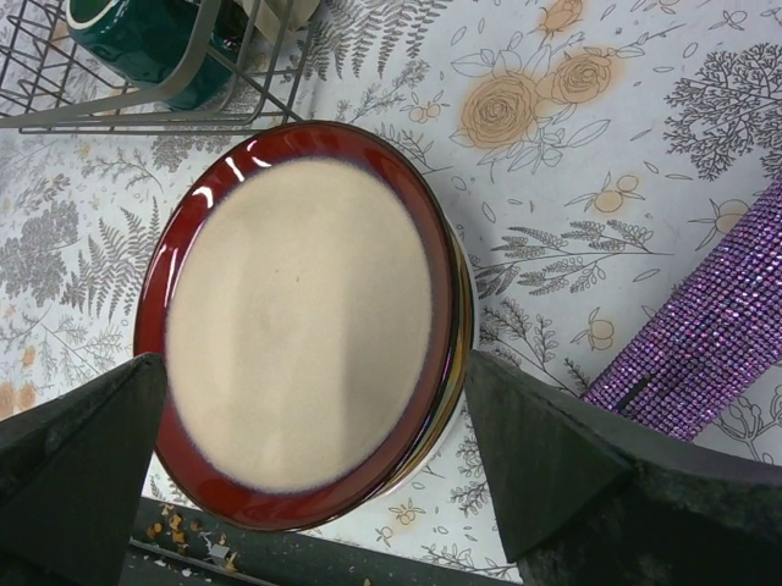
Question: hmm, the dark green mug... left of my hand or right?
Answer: left

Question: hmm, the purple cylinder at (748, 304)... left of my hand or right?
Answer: right

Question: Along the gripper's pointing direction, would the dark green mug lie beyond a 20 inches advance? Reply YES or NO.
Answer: NO

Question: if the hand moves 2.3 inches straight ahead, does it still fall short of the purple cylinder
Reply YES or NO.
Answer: NO

